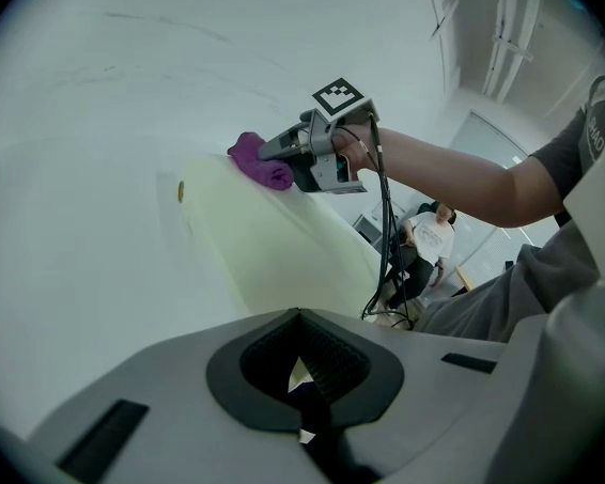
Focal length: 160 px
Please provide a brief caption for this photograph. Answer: Hand-held gripper holding a purple cloth
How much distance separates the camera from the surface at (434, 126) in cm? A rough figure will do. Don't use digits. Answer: One hundred fifty-two centimetres.
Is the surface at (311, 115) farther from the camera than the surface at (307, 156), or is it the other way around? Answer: The surface at (307, 156).
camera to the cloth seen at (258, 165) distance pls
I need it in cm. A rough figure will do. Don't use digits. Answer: Twenty-five centimetres.
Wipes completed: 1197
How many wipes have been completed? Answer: A total of 1197 wipes have been completed.
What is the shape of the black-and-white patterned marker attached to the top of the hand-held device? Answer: Square
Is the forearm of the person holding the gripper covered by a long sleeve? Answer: No, the forearm is bare.
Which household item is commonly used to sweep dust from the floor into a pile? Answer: A broom
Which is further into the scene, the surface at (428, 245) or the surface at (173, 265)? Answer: The surface at (428, 245).
